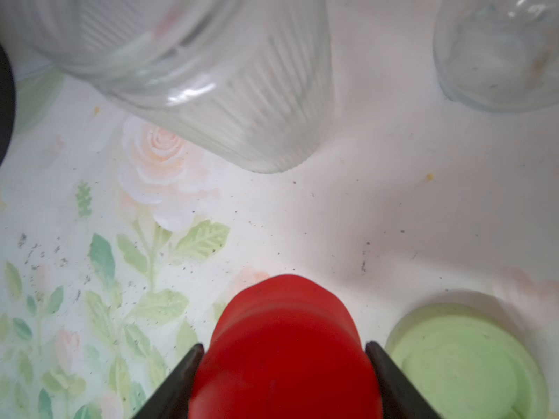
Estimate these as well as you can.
Along the camera's viewing axis, how much farther is the spot at pixel column 70, row 237 than the spot at pixel column 325, row 375?
0.185 m
Depth of the spot at pixel column 71, row 321 from the viewer?
0.250 m
Okay, the spot at pixel column 476, row 232 versus the spot at pixel column 122, row 113: which one's closer to the camera?
The spot at pixel column 476, row 232
